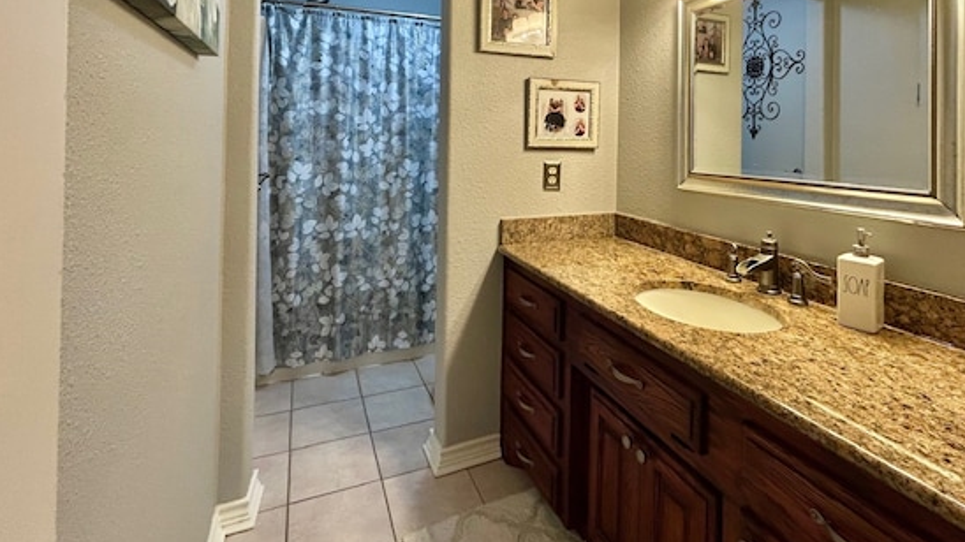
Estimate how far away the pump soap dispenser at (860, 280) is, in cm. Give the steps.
Edge pixels: (860, 227), (860, 331)
True size ≈ 23.4 cm
Size in pixels = 331 - 227 = 104 px
Focal length ≈ 500 px
Depth = focal length · true size / size in pixels = 500 · 23.4 / 104 = 112.5 cm
